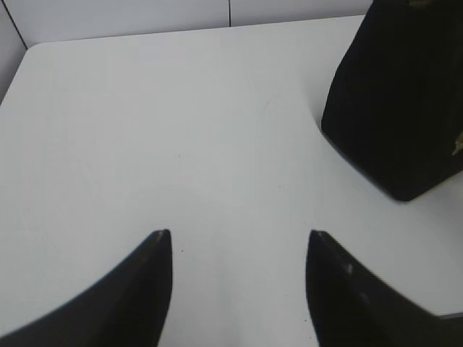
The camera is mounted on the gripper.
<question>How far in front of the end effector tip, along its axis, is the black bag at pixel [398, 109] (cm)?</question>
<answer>23 cm</answer>
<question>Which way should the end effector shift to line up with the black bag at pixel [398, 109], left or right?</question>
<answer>right</answer>
